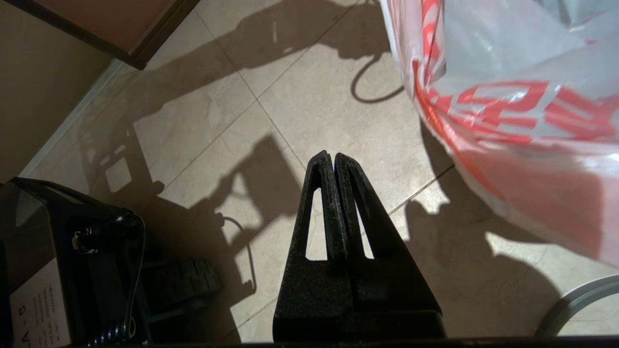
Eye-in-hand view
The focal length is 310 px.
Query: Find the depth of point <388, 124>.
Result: 45.0 cm.
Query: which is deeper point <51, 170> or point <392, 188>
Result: Point <51, 170>.
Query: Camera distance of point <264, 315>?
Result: 47.4 cm.
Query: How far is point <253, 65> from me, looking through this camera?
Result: 58.3 cm.
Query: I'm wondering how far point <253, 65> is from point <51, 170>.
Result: 58.9 cm.
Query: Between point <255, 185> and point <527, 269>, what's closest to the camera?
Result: Point <527, 269>.
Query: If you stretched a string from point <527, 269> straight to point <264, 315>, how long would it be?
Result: 35.6 cm.
